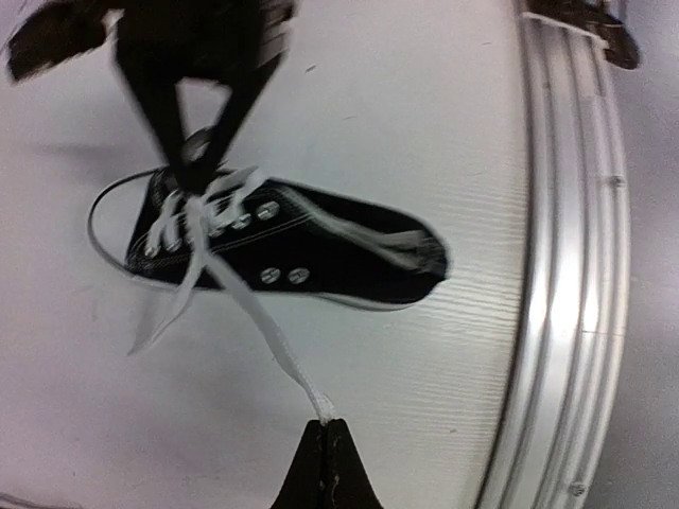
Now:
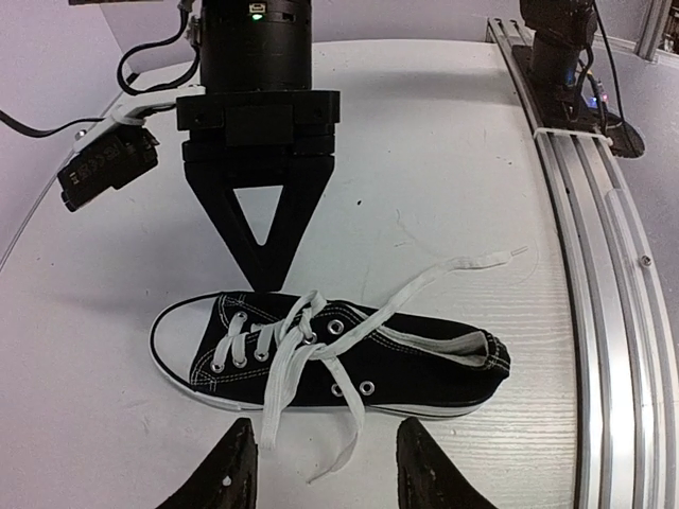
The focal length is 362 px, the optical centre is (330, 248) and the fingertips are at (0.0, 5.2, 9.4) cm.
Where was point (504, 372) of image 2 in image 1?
[439, 277]
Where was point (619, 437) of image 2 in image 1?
[554, 359]
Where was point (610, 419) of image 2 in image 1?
[549, 340]
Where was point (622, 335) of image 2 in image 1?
[577, 253]
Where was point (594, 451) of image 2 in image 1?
[528, 367]
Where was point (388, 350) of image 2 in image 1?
[322, 239]
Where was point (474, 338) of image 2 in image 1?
[412, 237]
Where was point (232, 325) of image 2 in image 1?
[165, 206]
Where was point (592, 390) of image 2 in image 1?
[536, 306]
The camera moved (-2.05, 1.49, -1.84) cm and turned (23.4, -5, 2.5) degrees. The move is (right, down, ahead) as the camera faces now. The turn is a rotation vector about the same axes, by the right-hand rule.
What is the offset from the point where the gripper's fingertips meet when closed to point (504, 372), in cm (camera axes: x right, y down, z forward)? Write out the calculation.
In image 1: (439, 277)
Lens distortion: too large to triangulate
Depth ≈ 18.4 cm
Right of the camera ≈ 10.0 cm
Down from the camera ≈ 7.2 cm
From the fingertips = (right, down, depth) − fingertips = (10.0, 7.2, 18.4) − (0.0, 5.2, 9.4) = (10.0, 2.0, 9.0) cm
Between the fingers? no
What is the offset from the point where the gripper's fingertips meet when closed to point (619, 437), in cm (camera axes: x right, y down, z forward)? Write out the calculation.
In image 1: (554, 359)
Lens distortion: too large to triangulate
Depth ≈ 16.8 cm
Right of the camera ≈ 19.7 cm
Down from the camera ≈ 12.9 cm
From the fingertips = (right, down, depth) − fingertips = (19.7, 12.9, 16.8) − (0.0, 5.2, 9.4) = (19.7, 7.7, 7.4) cm
Between the fingers? no
